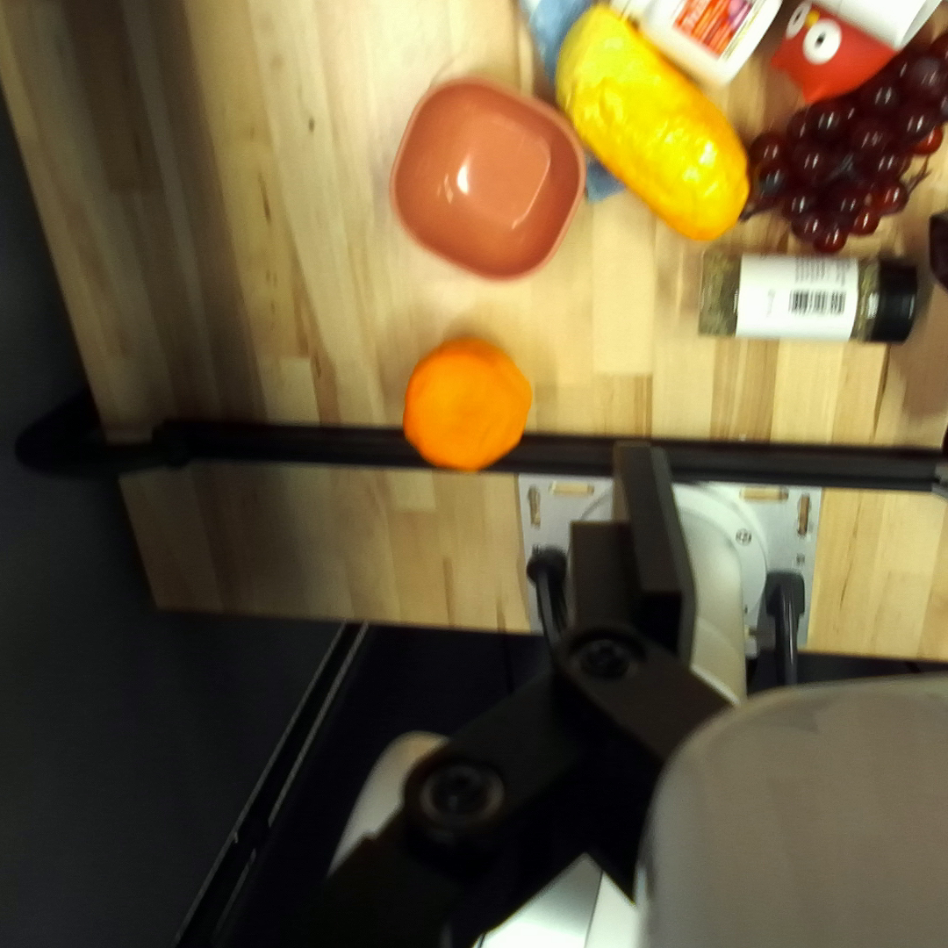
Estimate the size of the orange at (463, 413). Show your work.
Physical span: about 7.3 cm
Opposite edges: (448, 467), (485, 342)
Span in pixels = sqrt((485 - 448)^2 + (467 - 342)^2) = 130 px
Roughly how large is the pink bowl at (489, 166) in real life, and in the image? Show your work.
Physical span: about 9.5 cm
Opposite edges: (403, 138), (571, 219)
Span in pixels = sqrt((571 - 403)^2 + (219 - 138)^2) = 187 px
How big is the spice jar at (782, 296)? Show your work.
Physical span: about 10.5 cm
Opposite edges: (702, 293), (916, 302)
Span in pixels = sqrt((916 - 702)^2 + (302 - 293)^2) = 214 px
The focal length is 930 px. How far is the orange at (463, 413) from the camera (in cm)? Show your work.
Depth = focal length * physical span / span in pixels = 930 * 7.3 / 130 = 52.2 cm
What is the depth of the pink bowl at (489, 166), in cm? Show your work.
Depth = focal length * physical span / span in pixels = 930 * 9.5 / 187 = 47.2 cm
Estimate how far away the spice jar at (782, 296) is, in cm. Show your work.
Depth = focal length * physical span / span in pixels = 930 * 10.5 / 214 = 45.6 cm
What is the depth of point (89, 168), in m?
0.540
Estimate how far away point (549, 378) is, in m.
0.559
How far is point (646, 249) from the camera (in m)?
0.511
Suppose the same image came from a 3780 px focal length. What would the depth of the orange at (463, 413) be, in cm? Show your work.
Depth = focal length * physical span / span in pixels = 3780 * 7.3 / 130 = 212.3 cm
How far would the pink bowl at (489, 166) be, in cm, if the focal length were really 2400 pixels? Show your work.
Depth = focal length * physical span / span in pixels = 2400 * 9.5 / 187 = 121.9 cm
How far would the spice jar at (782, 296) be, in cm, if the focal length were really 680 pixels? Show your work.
Depth = focal length * physical span / span in pixels = 680 * 10.5 / 214 = 33.4 cm
